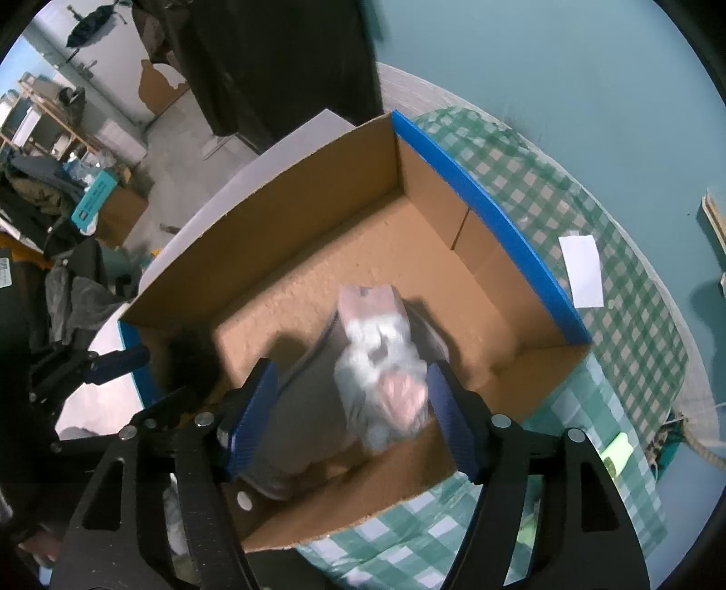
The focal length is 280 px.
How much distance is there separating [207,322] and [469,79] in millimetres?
831

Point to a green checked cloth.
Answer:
[613,318]

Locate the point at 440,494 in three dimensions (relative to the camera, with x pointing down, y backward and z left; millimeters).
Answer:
(197, -213, -88)

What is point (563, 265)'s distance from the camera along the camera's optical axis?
53.8cm

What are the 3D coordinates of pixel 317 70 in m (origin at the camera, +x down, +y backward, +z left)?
(-0.660, -0.629, 0.101)

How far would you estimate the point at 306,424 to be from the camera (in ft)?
0.631

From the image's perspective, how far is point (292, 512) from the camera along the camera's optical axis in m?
0.183

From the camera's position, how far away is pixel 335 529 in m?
0.125

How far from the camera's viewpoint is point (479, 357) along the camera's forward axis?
0.239 meters

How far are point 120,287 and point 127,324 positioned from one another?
1.471 meters

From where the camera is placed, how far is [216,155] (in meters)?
1.329

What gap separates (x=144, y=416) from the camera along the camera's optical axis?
0.111 meters

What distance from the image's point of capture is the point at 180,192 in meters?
1.322

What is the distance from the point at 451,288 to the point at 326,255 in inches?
5.14

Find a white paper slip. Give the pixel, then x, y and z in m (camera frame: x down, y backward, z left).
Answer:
(583, 270), at (-0.058, -0.515, -0.575)

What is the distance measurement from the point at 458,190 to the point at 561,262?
0.566 metres

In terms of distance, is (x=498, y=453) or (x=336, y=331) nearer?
(x=498, y=453)

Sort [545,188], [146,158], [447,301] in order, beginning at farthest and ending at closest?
[146,158] → [545,188] → [447,301]

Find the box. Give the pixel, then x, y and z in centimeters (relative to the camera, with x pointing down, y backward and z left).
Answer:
(318, 236), at (-6.0, -28.9, 3.5)

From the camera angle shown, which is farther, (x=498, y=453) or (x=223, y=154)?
(x=223, y=154)

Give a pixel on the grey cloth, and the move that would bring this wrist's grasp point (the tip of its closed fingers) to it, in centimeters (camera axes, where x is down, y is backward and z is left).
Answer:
(309, 418), offset (5.7, -6.6, 3.3)
